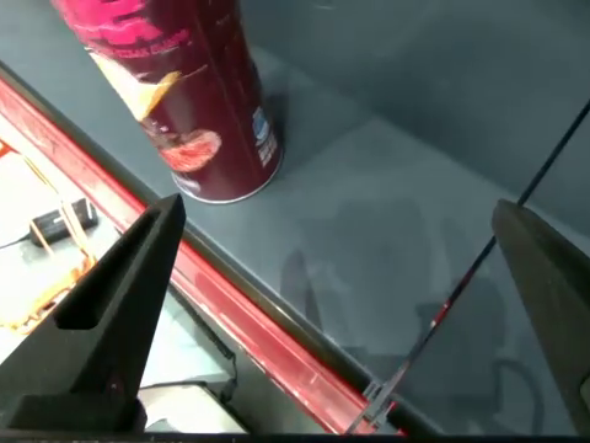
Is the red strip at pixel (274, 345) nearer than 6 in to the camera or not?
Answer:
no
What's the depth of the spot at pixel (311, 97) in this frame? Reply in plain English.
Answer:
From the lens, the spot at pixel (311, 97) is about 10.7 in away.
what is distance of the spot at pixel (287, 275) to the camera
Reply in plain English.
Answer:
The camera is separated from the spot at pixel (287, 275) by 8.9 in.
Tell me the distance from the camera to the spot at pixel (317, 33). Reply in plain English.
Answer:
In camera coordinates, the spot at pixel (317, 33) has a depth of 11.5 in.
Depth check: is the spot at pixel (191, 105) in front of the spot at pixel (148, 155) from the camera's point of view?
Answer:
yes
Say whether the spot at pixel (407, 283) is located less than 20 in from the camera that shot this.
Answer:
yes
